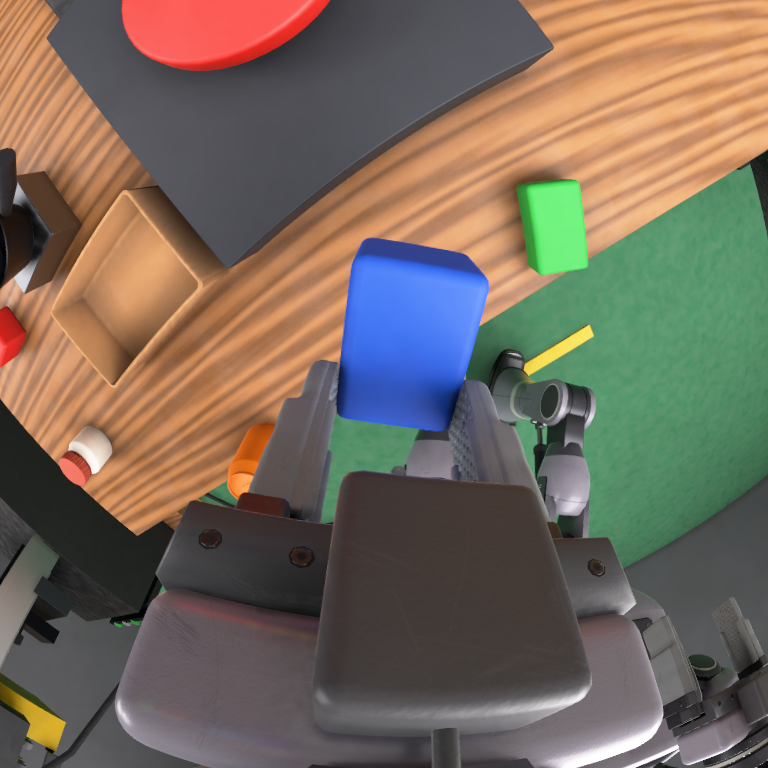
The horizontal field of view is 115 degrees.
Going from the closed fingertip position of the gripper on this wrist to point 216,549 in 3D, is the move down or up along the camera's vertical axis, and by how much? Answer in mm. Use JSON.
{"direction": "down", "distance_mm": 24}

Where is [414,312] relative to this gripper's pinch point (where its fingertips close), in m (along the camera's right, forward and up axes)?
(0.005, -0.025, 0.031)

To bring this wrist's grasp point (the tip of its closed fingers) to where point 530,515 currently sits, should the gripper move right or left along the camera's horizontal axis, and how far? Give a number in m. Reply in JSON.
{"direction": "right", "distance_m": 0.016}

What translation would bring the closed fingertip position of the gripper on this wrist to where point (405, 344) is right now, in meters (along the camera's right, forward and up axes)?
(0.003, -0.019, 0.021)

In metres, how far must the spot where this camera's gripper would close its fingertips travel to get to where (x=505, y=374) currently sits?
1.04

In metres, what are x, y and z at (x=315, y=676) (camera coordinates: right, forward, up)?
(-0.007, 0.030, -0.029)

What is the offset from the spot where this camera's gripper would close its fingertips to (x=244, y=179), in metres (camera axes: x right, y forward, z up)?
(-0.106, 0.078, 0.153)

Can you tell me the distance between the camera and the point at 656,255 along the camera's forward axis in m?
1.01

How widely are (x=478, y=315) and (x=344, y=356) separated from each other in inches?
2.05

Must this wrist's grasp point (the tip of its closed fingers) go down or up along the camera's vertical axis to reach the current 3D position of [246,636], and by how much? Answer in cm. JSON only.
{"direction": "down", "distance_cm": 3.3}

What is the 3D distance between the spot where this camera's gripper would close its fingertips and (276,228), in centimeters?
18.9

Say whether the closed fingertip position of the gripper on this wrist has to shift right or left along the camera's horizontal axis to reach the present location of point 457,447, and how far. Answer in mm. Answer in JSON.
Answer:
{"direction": "right", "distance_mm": 24}

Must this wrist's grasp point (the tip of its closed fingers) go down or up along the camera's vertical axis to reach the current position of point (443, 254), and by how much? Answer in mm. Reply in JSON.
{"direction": "up", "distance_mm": 59}

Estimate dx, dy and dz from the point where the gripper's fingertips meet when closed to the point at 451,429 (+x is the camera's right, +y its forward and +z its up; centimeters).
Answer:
(2.3, 0.0, -1.3)

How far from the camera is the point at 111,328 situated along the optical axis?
0.37 m

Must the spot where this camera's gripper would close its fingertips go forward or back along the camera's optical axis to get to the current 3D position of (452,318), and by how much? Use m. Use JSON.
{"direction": "back", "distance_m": 0.024}

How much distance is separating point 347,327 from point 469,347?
4.6 centimetres

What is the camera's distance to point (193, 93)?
7.84 inches

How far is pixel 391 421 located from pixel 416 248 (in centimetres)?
7.2

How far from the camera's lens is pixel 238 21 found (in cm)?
13.7
